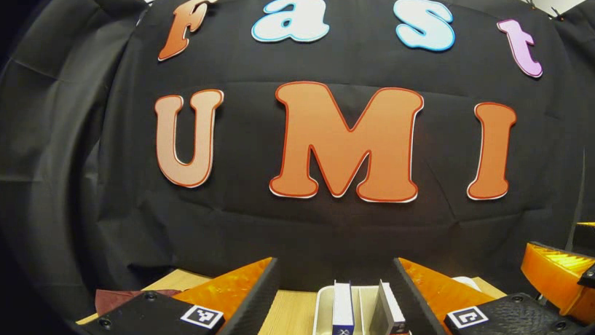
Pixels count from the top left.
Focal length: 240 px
Find the depth of the point at [403, 7]. Tell me briefly.
The camera is separated from the point at [403, 7] by 46.7cm.
the depth at the point at [304, 296]? Use a full sentence.
The range from the camera to the point at [304, 296] is 66.4cm.
please estimate depth for the point at [467, 65]
Tell me briefly.
The camera depth at the point at [467, 65] is 45.1cm.
If I'm looking through this camera, how far away is the point at [296, 171]? Use a full sentence.
Looking through the camera, the point at [296, 171] is about 55.7cm away.
What distance separates the point at [333, 94] from the camera? Use a full sentence.
The point at [333, 94] has a depth from the camera of 52.3cm.
i need the depth for the point at [372, 43]
Tell me briefly.
The point at [372, 43] appears at a camera distance of 49.8cm.
